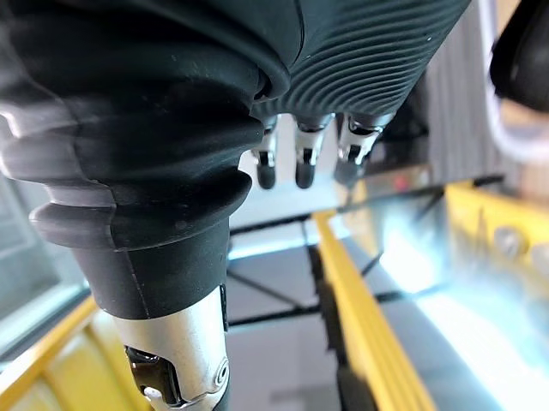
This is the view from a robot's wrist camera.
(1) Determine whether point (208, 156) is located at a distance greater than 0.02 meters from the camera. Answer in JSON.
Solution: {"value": true}
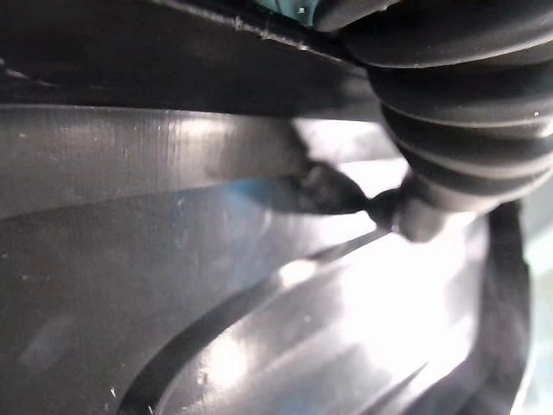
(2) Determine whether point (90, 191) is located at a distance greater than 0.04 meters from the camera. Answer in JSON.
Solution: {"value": true}
